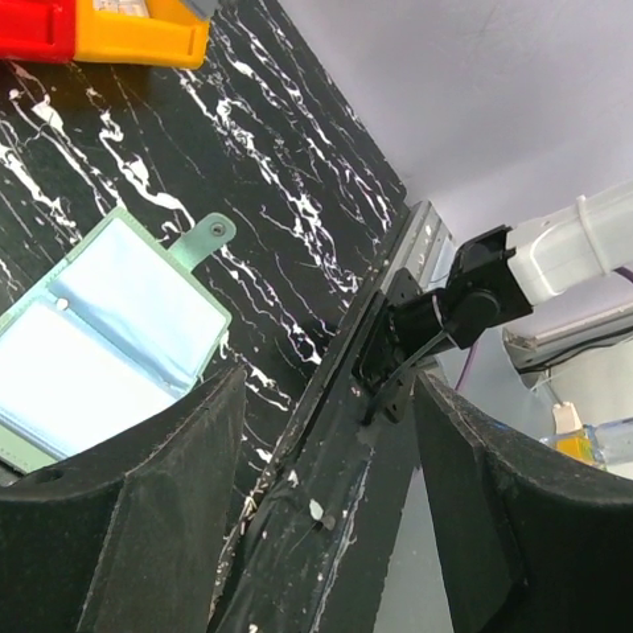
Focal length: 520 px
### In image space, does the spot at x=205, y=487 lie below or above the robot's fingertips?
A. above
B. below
B

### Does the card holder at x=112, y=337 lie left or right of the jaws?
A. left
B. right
A

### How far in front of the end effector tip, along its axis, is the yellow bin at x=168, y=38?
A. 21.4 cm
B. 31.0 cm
B

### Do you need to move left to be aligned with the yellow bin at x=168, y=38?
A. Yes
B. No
A

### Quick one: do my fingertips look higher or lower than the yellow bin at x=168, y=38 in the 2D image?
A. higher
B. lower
B

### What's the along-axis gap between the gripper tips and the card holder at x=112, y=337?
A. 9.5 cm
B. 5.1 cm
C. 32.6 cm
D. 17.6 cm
A

